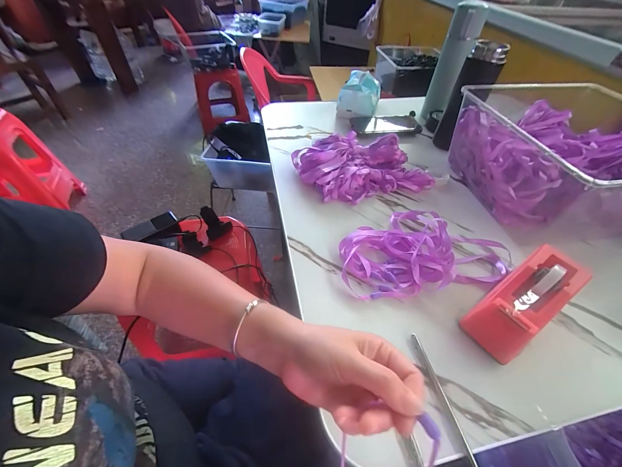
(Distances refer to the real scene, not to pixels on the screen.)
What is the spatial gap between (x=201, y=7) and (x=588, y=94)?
6.309 feet

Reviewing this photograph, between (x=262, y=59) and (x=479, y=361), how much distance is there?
147.2 centimetres

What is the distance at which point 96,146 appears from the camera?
5.561 ft

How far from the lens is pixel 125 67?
2.077m

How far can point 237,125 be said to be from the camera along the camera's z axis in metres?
1.072

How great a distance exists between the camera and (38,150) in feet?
3.932

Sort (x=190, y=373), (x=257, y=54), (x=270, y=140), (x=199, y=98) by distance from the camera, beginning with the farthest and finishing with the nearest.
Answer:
(x=199, y=98)
(x=257, y=54)
(x=270, y=140)
(x=190, y=373)

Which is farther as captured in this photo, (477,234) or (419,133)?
(419,133)

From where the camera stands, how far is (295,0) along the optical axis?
1970 millimetres

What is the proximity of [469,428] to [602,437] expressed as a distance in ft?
1.601

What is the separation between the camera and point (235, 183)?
3.360 ft

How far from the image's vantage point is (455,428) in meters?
0.267

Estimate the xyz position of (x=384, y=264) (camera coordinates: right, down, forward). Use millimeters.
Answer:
(107, 45, 389)

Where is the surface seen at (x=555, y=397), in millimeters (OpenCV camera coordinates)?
(265, 177, 289)

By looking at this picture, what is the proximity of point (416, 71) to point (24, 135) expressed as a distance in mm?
1686

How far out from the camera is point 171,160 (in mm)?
1668

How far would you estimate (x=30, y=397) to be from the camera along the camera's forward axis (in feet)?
0.531

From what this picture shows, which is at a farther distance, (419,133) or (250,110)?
(250,110)

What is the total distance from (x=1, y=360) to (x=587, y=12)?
1927 mm

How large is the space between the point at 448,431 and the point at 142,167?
6.267 feet

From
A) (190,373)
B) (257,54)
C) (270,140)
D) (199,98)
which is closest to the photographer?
(190,373)

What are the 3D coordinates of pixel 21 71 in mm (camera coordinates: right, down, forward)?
(-1929, -1079, 1778)

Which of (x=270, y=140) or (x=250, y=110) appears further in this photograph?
(x=250, y=110)
